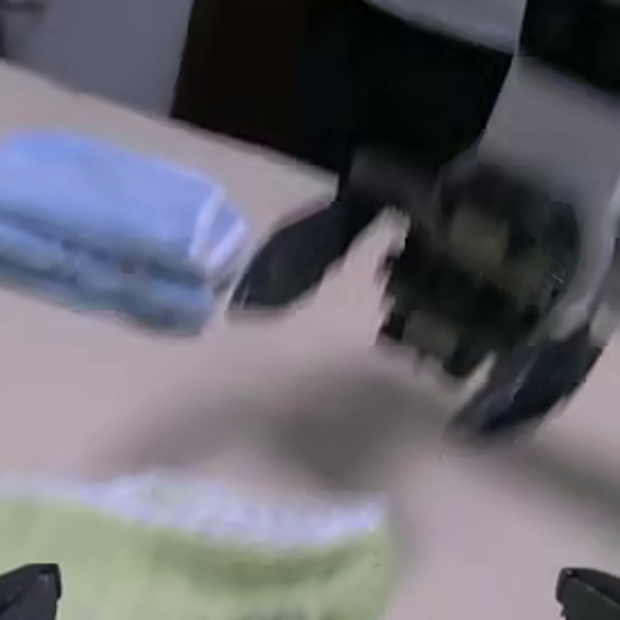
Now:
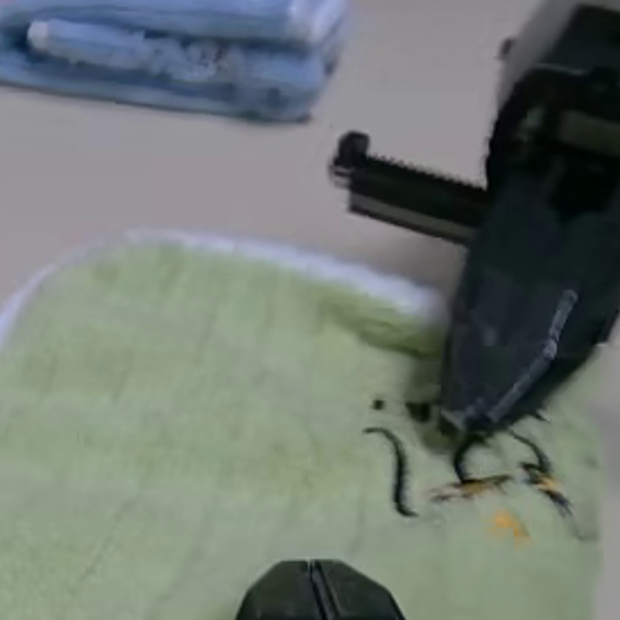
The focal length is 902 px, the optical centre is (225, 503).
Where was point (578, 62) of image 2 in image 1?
moved
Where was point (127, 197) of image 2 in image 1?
[17, 397]
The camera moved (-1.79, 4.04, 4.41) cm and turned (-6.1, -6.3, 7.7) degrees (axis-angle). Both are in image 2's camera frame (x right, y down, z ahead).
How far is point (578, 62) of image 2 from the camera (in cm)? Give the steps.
In image 1: it moved, so can't triangulate
Depth ≈ 20.6 cm
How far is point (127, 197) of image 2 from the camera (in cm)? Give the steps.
In image 1: (17, 397)
Lens distortion: small
Without the rotation = (17, 397) rotated by (6.1, 6.3, -7.7) degrees = (98, 324)
Parallax in y = 324 − 197 = 127 px
Pixels from centre = 324 − 503 = -179 px
Depth = (focal length × move down − pixels from centre × move ahead) ÷ parallax = (902 × 4.04 − (-179) × 4.41) ÷ 127 = (3644.08 − (-789.39)) ÷ 127 = 4433.47 ÷ 127 = 34.9 cm
